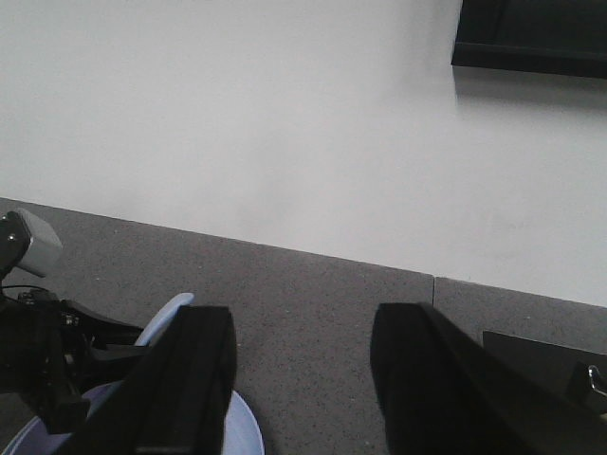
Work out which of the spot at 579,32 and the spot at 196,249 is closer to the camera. The spot at 579,32
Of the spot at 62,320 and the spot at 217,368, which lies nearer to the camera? The spot at 217,368
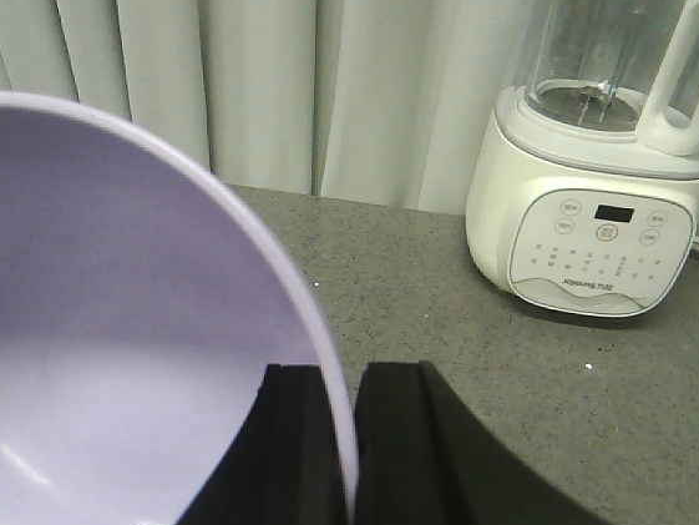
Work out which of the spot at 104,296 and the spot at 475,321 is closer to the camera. The spot at 104,296
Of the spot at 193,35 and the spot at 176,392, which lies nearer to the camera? The spot at 176,392
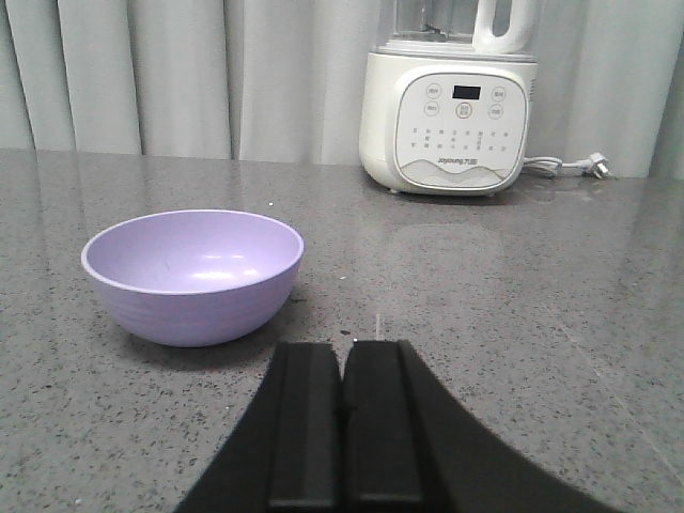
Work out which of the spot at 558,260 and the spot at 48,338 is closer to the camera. The spot at 48,338
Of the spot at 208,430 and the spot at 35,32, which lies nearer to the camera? The spot at 208,430
